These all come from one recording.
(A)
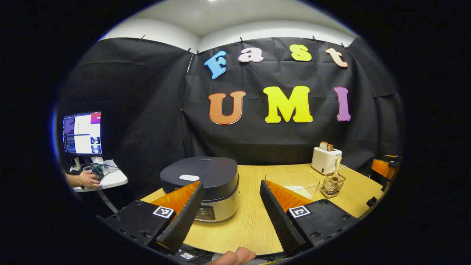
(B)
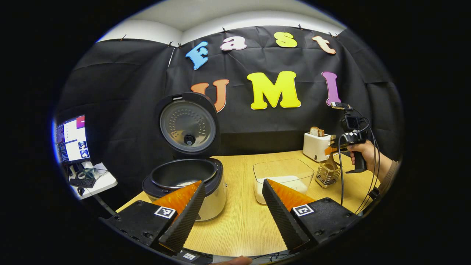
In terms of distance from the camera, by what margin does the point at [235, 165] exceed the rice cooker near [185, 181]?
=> 30.6cm.
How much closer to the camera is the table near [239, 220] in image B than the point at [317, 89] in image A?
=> 39.3cm.
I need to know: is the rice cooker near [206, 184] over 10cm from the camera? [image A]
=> Yes.
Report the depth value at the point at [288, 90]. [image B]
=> 65.8cm.
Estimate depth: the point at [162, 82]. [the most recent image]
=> 81.3cm.
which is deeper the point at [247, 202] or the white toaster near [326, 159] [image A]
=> The white toaster near [326, 159].
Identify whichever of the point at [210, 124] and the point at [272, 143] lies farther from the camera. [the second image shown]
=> The point at [272, 143].
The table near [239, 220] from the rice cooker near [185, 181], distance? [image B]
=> 21.9cm.
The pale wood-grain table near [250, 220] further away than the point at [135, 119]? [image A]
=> No.
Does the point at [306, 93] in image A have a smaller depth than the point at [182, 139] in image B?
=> No.
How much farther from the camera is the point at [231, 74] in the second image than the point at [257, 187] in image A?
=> 27.4cm.
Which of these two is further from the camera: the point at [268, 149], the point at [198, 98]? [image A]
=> The point at [198, 98].
